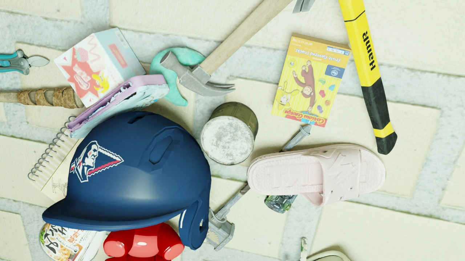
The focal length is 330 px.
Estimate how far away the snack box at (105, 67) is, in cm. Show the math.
Edge pixels: (69, 83), (130, 46)
True size ≈ 12.1 cm
Size in pixels = sqrt((130 - 69)^2 + (83 - 46)^2) = 71 px
Distance = focal length * true size / size in pixels = 330 * 12.1 / 71 = 56.2 cm
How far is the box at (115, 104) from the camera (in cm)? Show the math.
Edge pixels: (68, 127), (165, 79)
True size ≈ 18.6 cm
Size in pixels = sqrt((165 - 68)^2 + (127 - 79)^2) = 108 px
Distance = focal length * true size / size in pixels = 330 * 18.6 / 108 = 56.8 cm
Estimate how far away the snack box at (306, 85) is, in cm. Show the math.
Edge pixels: (322, 39), (299, 121)
True size ≈ 13.4 cm
Size in pixels = sqrt((322 - 299)^2 + (121 - 39)^2) = 85 px
Distance = focal length * true size / size in pixels = 330 * 13.4 / 85 = 52.0 cm
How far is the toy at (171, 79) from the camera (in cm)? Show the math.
Edge pixels: (188, 47), (168, 101)
True size ≈ 9.8 cm
Size in pixels = sqrt((188 - 168)^2 + (101 - 47)^2) = 58 px
Distance = focal length * true size / size in pixels = 330 * 9.8 / 58 = 55.8 cm
